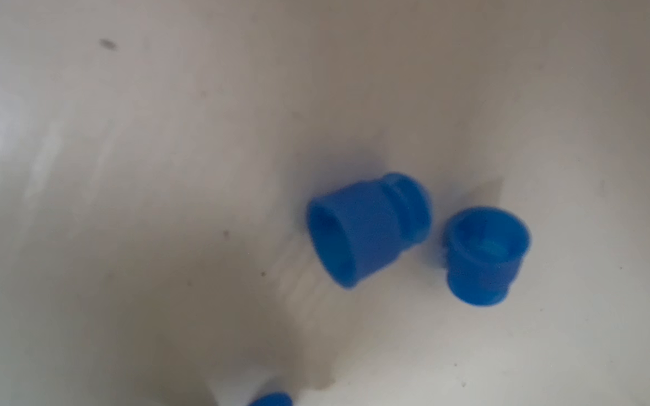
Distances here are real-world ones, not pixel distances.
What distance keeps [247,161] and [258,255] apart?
20mm

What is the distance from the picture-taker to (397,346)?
118 millimetres

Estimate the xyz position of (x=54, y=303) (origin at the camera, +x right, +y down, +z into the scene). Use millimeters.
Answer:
(-47, 16, 57)

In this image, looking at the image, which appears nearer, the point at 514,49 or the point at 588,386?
the point at 514,49

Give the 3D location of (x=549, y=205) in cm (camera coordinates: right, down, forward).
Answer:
(6.5, 0.2, 12.2)

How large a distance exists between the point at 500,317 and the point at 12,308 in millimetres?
146

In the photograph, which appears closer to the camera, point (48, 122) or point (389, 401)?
point (48, 122)

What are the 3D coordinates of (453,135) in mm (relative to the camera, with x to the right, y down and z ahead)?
(27, -13, 88)

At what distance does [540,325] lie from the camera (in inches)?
6.42

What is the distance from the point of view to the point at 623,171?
135mm

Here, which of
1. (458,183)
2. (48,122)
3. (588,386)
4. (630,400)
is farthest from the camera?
(630,400)

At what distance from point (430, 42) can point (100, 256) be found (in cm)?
6.9

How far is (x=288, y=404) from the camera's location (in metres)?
0.095

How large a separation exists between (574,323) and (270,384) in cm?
14.9

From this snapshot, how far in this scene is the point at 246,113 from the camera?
0.061m

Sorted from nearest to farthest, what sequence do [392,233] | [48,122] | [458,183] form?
[48,122], [392,233], [458,183]

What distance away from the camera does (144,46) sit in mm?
49

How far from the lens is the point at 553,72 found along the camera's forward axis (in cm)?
9.5

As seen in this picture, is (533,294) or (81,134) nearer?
(81,134)

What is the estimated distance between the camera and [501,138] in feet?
0.318

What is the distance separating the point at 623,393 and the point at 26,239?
372 mm

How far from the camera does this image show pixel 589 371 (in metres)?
0.226

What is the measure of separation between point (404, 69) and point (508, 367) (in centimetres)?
14.4
